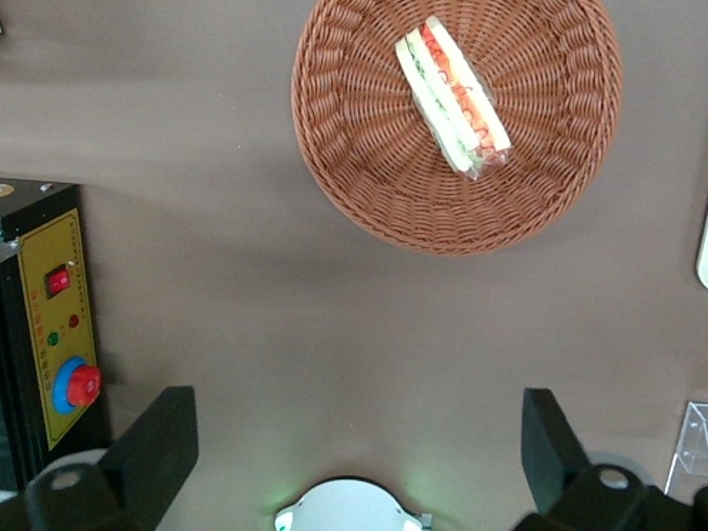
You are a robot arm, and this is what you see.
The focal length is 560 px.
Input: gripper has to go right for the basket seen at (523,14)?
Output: Yes
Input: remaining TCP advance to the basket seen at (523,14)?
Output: 0.377m
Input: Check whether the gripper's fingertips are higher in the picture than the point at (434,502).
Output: Yes
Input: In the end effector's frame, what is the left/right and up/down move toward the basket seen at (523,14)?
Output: 0.123m to the right, 0.179m up
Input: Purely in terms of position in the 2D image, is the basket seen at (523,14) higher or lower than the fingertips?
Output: Higher
